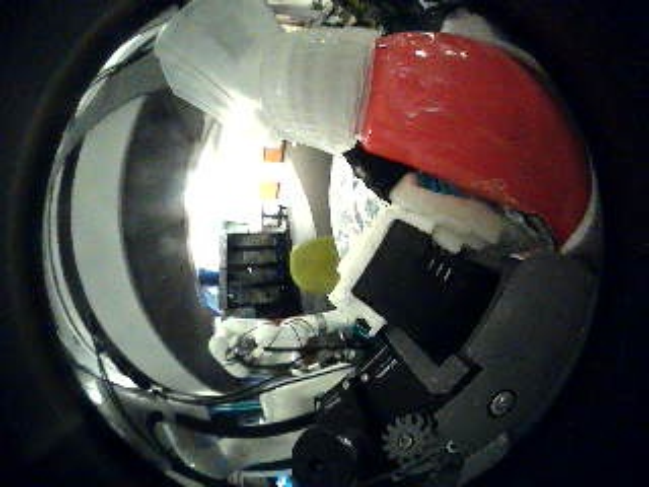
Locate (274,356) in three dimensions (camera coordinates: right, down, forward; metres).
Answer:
(-0.199, 0.479, 0.528)

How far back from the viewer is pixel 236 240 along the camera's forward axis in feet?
11.854

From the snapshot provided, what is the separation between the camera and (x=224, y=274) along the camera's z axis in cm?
294.2

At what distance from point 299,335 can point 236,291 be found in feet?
11.589

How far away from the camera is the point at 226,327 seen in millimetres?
507

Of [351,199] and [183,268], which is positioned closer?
[351,199]

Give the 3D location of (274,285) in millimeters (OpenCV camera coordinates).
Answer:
(-1219, 1136, 3737)

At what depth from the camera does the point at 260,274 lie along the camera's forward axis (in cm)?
367.7

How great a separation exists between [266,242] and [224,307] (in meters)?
1.907

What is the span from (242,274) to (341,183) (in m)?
3.641

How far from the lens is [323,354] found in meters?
0.702

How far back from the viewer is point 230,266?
330.1 cm

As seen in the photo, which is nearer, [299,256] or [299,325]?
[299,325]

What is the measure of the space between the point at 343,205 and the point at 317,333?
56.8 cm

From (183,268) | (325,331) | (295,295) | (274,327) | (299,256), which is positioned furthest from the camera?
(295,295)

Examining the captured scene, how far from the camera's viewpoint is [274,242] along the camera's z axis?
4.041m

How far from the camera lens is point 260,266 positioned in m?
3.709

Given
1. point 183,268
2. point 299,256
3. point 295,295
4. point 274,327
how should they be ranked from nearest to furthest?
point 274,327 → point 299,256 → point 183,268 → point 295,295

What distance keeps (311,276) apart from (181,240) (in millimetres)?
2363

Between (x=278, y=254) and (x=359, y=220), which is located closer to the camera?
(x=359, y=220)

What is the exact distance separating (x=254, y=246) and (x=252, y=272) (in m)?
0.672

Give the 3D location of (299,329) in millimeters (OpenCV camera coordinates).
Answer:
(-92, 346, 543)

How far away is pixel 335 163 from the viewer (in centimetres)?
67.4
